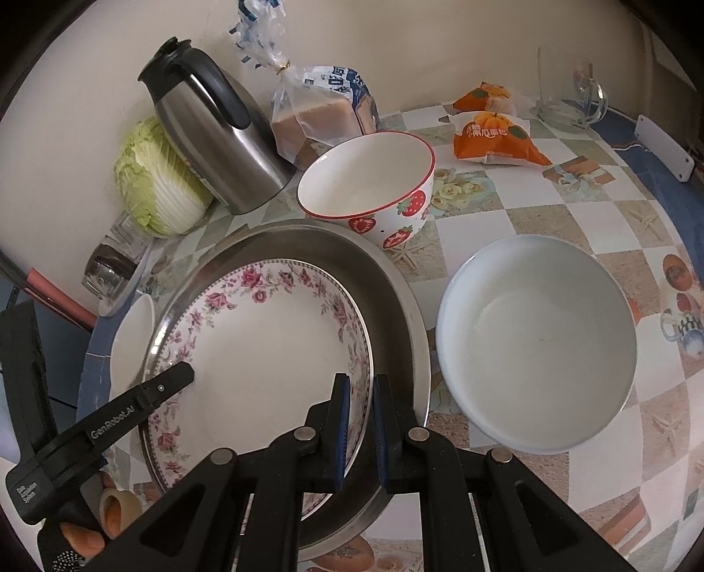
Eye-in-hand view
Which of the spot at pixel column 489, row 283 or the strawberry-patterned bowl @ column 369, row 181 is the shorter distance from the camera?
spot at pixel column 489, row 283
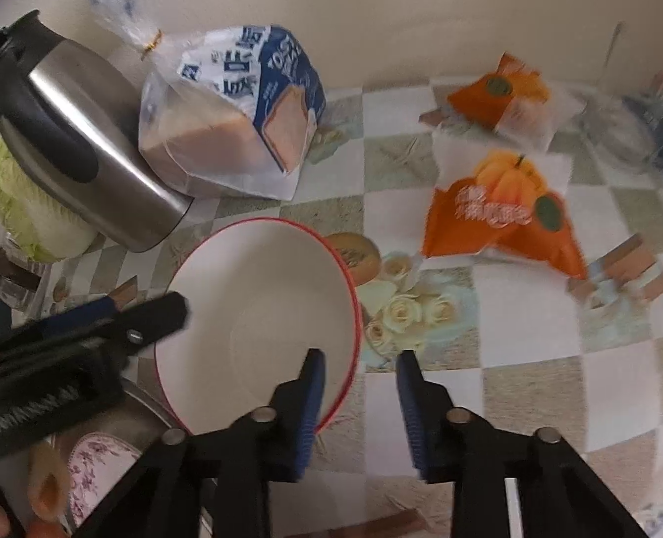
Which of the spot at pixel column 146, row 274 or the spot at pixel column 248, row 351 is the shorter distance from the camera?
spot at pixel column 248, row 351
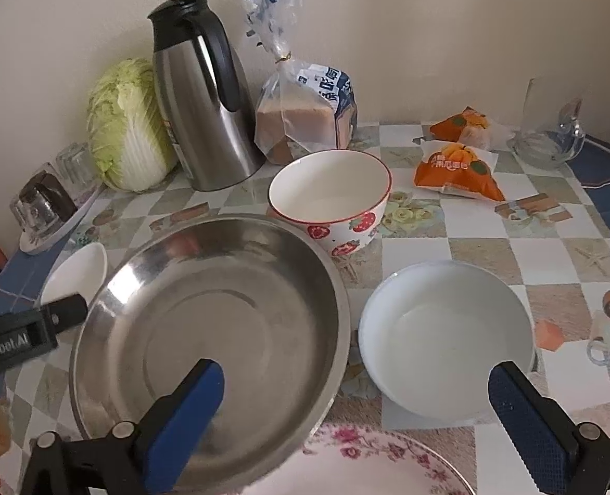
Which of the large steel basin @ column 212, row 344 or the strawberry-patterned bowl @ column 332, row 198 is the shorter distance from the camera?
large steel basin
